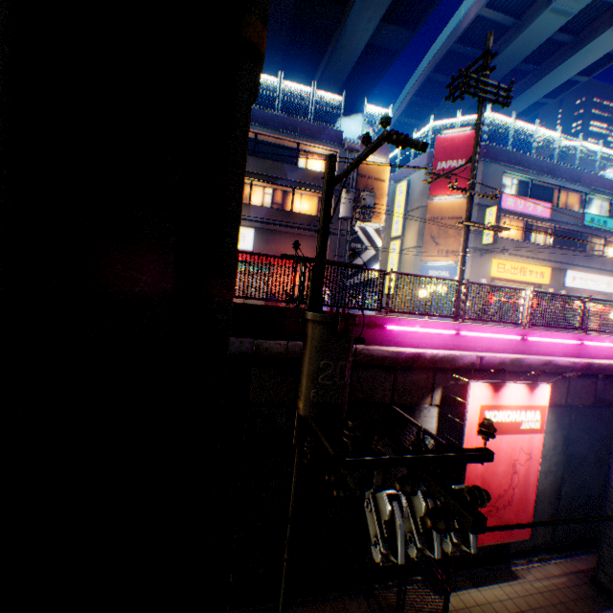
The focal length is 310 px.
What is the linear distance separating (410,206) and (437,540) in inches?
985

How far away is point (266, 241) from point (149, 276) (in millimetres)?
17187

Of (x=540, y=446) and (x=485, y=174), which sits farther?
(x=485, y=174)

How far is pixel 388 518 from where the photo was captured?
7.27 feet

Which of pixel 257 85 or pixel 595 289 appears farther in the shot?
pixel 595 289

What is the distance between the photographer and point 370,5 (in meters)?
23.9

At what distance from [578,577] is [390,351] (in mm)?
9150

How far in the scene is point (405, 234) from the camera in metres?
24.5

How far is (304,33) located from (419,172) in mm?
18744

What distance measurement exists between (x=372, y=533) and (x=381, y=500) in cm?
32

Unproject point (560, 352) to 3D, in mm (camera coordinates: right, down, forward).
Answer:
(8064, 1473, 9719)

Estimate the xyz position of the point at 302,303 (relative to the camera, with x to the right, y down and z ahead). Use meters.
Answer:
(-0.11, -0.09, 7.93)

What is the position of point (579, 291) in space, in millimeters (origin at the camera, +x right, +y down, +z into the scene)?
(22151, -1203, 24828)

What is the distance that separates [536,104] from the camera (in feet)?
111

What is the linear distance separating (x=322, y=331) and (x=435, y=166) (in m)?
22.5

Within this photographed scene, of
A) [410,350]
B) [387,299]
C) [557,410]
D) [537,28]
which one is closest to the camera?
[410,350]

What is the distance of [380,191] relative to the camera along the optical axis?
2184 centimetres

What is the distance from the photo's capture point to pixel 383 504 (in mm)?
2273

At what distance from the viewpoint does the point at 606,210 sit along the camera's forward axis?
966 inches

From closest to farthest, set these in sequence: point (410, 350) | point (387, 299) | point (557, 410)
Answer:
point (410, 350) → point (387, 299) → point (557, 410)

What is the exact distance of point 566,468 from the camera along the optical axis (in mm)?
9703

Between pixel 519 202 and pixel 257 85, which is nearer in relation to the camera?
pixel 257 85

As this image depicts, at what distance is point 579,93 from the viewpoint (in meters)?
71.4
